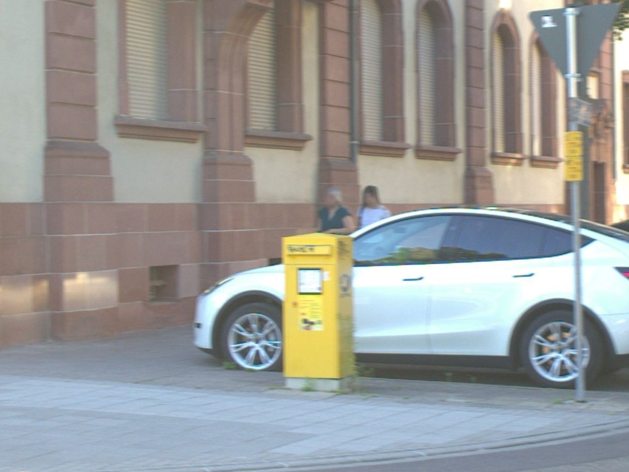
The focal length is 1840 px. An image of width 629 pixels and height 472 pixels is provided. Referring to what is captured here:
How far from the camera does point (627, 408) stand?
1461cm

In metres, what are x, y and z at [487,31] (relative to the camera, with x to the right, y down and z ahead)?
(3.12, -3.67, 33.27)

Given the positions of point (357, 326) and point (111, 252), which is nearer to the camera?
point (357, 326)

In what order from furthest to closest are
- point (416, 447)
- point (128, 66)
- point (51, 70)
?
point (128, 66) > point (51, 70) > point (416, 447)

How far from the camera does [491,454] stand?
11944 mm

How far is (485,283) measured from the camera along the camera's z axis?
1645 centimetres

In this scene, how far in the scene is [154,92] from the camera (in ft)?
72.9

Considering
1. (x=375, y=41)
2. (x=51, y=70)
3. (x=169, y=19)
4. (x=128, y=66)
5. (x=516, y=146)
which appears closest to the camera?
(x=51, y=70)

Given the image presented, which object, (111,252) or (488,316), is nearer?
(488,316)

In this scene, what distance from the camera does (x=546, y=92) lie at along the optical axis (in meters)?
37.3

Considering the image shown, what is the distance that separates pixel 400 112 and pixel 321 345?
14759 millimetres

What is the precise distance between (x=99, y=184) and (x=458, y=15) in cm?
1370

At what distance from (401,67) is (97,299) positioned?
36.9ft

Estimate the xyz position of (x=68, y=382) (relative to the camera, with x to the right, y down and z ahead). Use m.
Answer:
(-2.07, 1.22, 15.51)

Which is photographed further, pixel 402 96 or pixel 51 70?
pixel 402 96

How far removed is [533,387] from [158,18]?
829 cm

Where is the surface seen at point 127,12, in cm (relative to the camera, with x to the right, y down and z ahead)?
(-214, -254, 2111)

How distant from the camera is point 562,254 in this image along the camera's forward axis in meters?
16.3

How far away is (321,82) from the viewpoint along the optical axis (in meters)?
26.4

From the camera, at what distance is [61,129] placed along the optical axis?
64.6 ft

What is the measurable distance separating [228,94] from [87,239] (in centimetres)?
422

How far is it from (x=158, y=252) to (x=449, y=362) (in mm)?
5804

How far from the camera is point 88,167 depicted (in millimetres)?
19837
